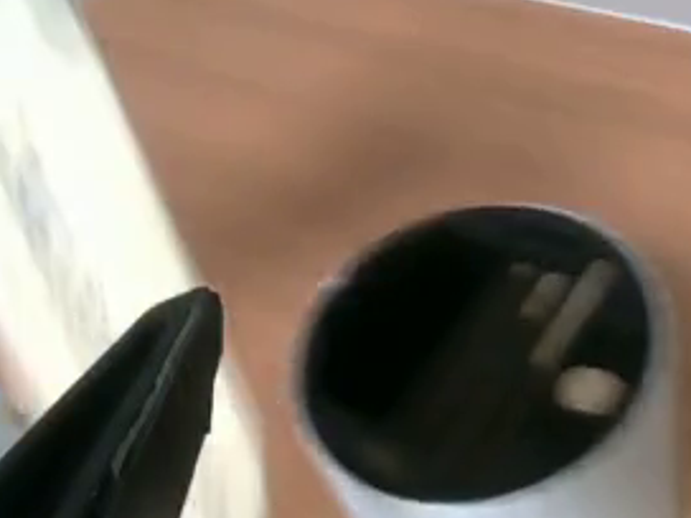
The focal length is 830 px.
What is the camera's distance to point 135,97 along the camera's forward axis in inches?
37.93

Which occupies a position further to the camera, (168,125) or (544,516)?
(168,125)

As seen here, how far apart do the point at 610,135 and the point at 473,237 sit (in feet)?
1.27

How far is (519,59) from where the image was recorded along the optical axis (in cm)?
81.3

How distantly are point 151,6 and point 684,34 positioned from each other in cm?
65.4

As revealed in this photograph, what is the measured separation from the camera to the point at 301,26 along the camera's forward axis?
960 millimetres

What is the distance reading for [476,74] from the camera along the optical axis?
813 mm

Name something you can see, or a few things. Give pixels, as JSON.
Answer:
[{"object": "knife blade", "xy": [24, 206]}]

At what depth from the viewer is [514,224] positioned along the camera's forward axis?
0.35 m

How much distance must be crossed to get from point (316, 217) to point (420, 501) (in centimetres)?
46.6

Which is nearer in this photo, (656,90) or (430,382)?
(430,382)

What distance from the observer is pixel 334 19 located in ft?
3.11

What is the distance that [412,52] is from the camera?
0.88 metres

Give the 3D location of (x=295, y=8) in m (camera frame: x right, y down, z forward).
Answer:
(-0.050, -0.279, 0.990)

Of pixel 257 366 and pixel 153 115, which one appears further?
pixel 153 115

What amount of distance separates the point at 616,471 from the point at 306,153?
56.4cm

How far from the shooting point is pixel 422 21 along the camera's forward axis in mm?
895

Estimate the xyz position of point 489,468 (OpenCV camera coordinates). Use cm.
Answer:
(5.1, 7.4, 28.7)
